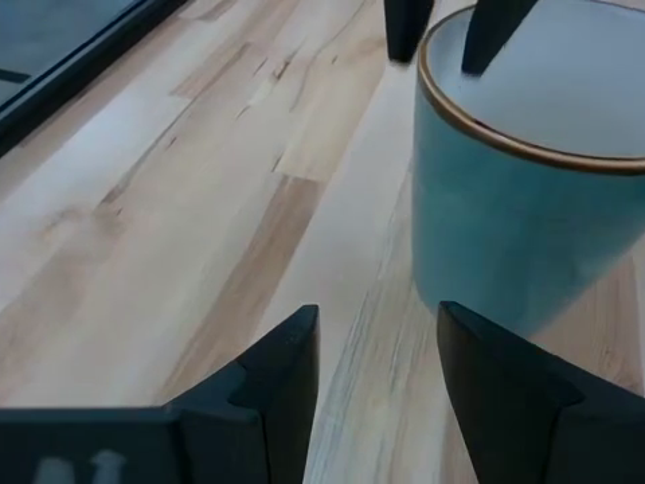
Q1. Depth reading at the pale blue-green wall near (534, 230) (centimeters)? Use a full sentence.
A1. The depth of the pale blue-green wall near (534, 230) is 12.8 centimeters.

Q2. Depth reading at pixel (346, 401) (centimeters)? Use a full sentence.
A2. The depth of pixel (346, 401) is 19.1 centimeters.

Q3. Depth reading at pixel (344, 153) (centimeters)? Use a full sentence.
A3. The depth of pixel (344, 153) is 29.2 centimeters.

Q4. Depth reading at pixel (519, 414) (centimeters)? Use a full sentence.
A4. The depth of pixel (519, 414) is 6.5 centimeters.

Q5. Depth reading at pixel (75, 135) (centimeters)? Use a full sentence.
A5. The depth of pixel (75, 135) is 32.1 centimeters.

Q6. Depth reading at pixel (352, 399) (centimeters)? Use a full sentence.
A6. The depth of pixel (352, 399) is 19.1 centimeters.

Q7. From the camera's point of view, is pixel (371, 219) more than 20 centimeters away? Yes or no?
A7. yes

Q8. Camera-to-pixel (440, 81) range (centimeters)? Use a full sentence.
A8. Seen from the camera, pixel (440, 81) lies at a depth of 13.9 centimeters.

